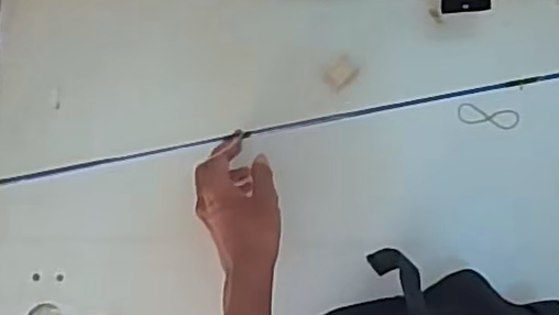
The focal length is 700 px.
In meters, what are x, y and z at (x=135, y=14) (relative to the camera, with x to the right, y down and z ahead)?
(-0.143, -0.148, 0.752)

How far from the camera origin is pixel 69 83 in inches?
29.90

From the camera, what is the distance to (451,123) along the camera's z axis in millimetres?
703

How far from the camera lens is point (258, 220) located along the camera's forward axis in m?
0.615

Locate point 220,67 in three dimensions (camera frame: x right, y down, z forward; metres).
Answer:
(-0.057, -0.093, 0.742)

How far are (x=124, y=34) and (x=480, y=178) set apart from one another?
0.394 metres

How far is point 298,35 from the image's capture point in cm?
72.9

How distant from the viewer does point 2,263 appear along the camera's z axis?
0.748 m

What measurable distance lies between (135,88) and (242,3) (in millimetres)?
139

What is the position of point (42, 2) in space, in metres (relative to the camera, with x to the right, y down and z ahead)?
(-0.237, -0.160, 0.767)

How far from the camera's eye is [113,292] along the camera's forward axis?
738 millimetres

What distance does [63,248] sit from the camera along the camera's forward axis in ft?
2.443

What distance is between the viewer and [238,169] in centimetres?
70.7

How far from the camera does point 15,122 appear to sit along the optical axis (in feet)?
2.495
